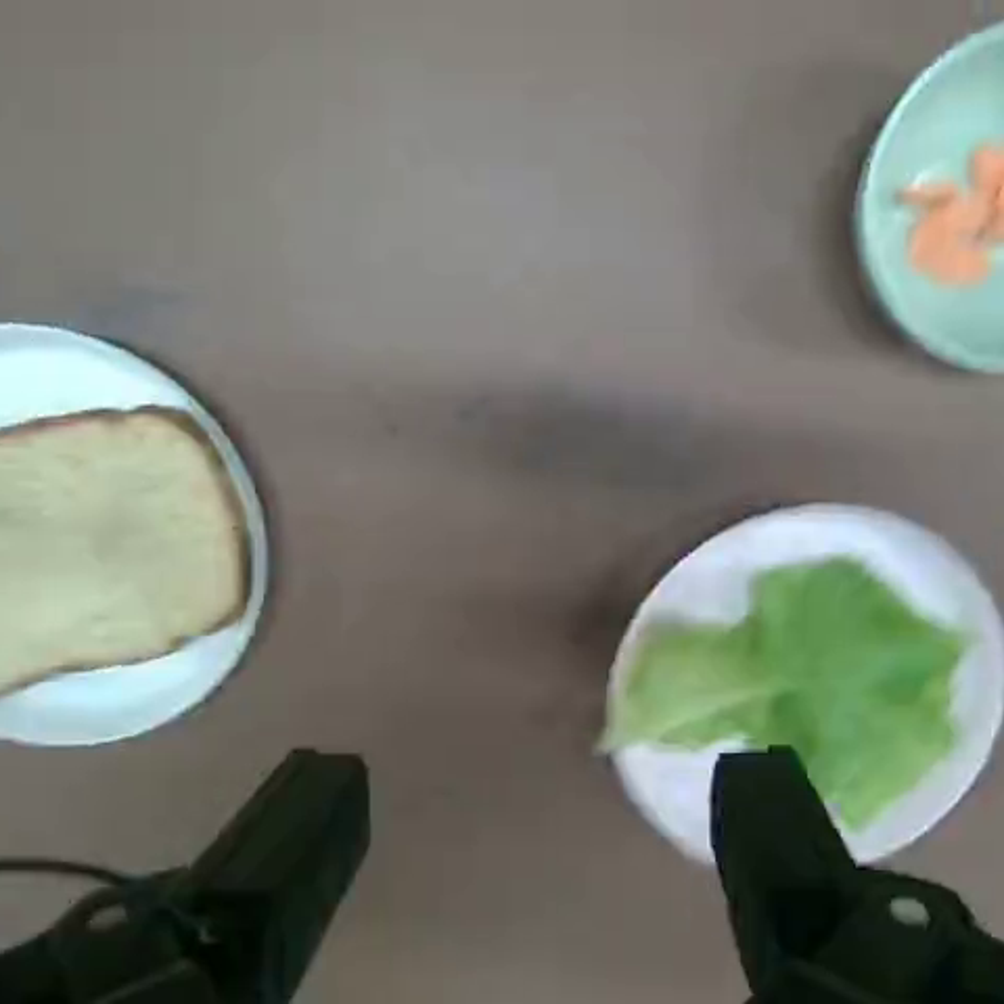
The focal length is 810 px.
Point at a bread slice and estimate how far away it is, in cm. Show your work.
Position in the image: (84, 534)
Opposite edges: (48, 418), (110, 664)
Apparent size = sqrt((110 - 48)**2 + (664 - 418)**2) = 254 px
True size ~ 10.7 cm
Depth = focal length * true size / apparent size = 810 * 10.7 / 254 = 34.1 cm
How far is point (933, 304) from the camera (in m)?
0.34
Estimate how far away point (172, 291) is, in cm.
33.8
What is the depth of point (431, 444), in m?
0.36
